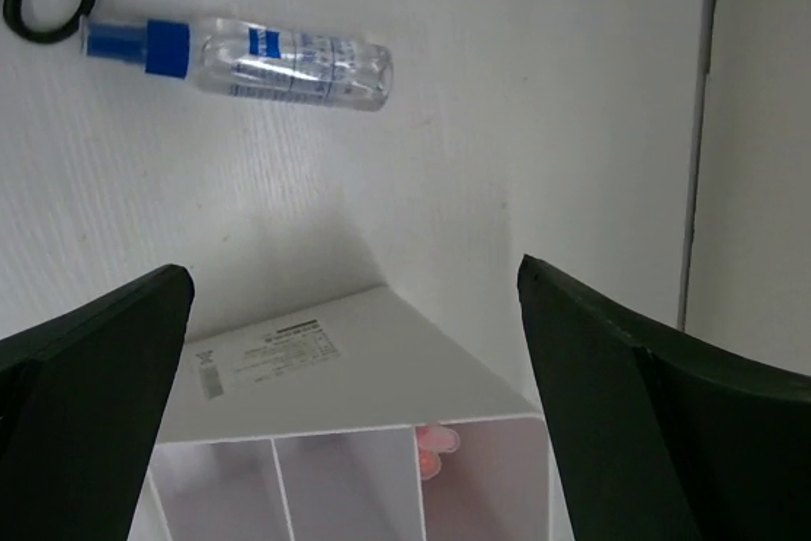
Determine if the end effector, advanced 11 inches along its pointing direction, would still be short of the bottle at (227, 55). no
does the white organiser at (336, 448) fall within 6 inches of gripper tips no
The bottle at (227, 55): left or right of the hand? left
